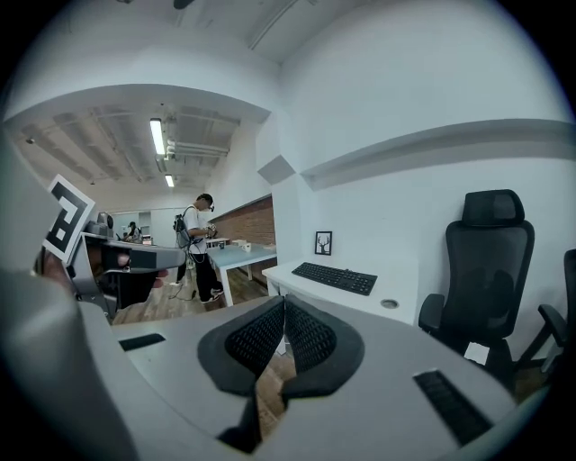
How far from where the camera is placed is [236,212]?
276.3 cm

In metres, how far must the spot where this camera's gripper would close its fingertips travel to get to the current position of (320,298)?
0.482

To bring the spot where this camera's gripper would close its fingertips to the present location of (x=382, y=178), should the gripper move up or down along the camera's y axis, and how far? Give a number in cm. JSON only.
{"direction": "up", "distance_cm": 37.1}

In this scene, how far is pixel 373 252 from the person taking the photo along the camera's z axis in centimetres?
84.9

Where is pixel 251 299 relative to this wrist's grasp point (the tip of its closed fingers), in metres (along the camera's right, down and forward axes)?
(-0.499, 0.968, 1.636)

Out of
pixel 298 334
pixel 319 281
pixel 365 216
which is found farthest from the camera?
pixel 365 216

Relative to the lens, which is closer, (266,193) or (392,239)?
(392,239)

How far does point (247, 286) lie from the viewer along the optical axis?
214.1cm

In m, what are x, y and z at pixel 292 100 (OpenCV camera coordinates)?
(0.044, -1.276, 1.084)

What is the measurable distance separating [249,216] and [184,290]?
179.9 cm

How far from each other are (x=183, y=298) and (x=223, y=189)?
8.025ft

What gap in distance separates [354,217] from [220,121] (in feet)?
9.014

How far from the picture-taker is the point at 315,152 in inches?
38.25

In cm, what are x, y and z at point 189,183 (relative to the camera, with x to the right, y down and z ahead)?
(-394.2, -174.2, 464.2)

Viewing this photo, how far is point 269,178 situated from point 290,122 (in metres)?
0.584

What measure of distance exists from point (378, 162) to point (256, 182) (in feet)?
4.846

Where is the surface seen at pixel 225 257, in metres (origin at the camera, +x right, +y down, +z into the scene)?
(-0.678, 0.333, 1.390)

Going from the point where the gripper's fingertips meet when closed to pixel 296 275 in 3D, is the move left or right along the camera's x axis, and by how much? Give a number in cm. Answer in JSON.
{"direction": "right", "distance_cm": 5.7}

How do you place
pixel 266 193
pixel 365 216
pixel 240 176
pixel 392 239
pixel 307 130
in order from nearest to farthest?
pixel 392 239
pixel 365 216
pixel 307 130
pixel 266 193
pixel 240 176

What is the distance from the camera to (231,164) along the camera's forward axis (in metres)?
2.586

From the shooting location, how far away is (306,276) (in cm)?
69.3

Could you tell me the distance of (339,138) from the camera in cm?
80.2

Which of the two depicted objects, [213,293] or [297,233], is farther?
[213,293]

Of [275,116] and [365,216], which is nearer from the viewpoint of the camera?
[365,216]

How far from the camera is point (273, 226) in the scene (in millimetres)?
1798

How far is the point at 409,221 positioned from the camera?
0.668 metres

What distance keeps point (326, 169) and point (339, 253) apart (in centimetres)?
70.3
